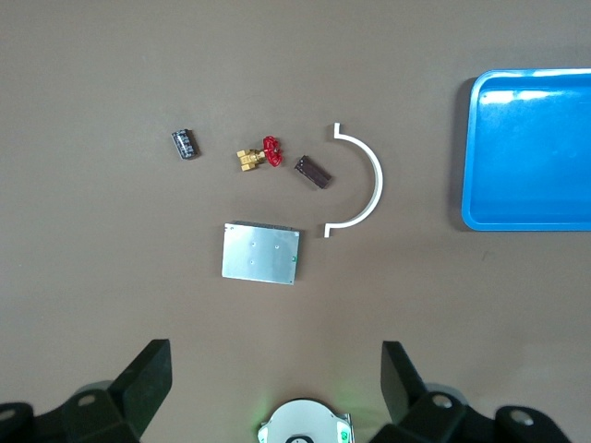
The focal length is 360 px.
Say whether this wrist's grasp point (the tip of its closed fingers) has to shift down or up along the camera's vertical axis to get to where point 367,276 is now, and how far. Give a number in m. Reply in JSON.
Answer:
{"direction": "down", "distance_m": 0.033}

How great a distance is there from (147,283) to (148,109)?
32.3 cm

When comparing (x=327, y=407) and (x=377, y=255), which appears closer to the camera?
(x=377, y=255)

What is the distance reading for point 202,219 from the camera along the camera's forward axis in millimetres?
659

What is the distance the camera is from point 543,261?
2.161 feet

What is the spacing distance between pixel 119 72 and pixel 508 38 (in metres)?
0.66

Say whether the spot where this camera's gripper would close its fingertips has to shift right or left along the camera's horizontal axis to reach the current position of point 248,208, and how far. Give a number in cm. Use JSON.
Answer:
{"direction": "left", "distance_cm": 8.0}

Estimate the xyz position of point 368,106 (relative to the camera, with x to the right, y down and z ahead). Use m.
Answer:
(0.120, -0.203, 0.611)

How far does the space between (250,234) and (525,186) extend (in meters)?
0.49

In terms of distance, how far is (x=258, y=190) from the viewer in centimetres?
64.6

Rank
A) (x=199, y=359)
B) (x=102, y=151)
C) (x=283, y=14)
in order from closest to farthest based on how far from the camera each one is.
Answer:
(x=283, y=14), (x=102, y=151), (x=199, y=359)

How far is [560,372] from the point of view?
703 millimetres

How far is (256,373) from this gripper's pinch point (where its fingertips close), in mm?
608

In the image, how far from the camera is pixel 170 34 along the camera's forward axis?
0.60 m

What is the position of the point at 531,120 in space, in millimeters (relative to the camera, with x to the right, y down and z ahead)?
(399, -180, 608)

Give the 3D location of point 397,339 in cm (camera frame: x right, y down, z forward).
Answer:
(19.3, 22.2, 69.7)

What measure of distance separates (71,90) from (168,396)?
613 millimetres

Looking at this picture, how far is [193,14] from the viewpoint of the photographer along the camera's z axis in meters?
0.59

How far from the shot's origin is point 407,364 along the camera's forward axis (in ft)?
0.42

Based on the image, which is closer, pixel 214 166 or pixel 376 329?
pixel 214 166

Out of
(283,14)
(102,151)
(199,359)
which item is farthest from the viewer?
(199,359)

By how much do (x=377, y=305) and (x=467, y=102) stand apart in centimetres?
39.4

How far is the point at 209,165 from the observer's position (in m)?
0.64

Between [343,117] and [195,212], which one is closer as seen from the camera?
[343,117]

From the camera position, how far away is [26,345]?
71.9cm

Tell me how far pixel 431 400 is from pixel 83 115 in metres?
0.71

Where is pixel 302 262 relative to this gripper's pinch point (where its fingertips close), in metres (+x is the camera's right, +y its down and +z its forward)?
(0.018, 0.007, 0.506)
